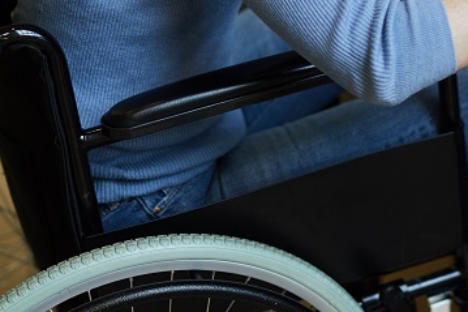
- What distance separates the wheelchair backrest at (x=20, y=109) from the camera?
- Somewhere near 2.10 metres.
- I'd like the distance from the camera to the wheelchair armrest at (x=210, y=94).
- 2.07 metres or so.
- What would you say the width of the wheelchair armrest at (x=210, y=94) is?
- Around 0.04 metres, I'd say.
